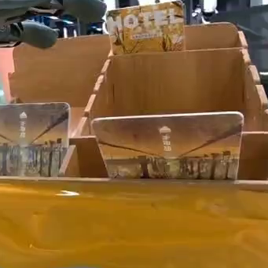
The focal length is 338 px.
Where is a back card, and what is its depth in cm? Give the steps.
Location: (145, 27)
Edges: (110, 32), (185, 25)
Apparent size = sqrt((185 - 110)**2 + (32 - 25)**2) = 75 px
True size ~ 5.7 cm
Distance = focal length * true size / apparent size = 338 * 5.7 / 75 = 25.7 cm
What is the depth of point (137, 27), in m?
0.26
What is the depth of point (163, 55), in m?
0.26
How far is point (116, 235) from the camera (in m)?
0.16
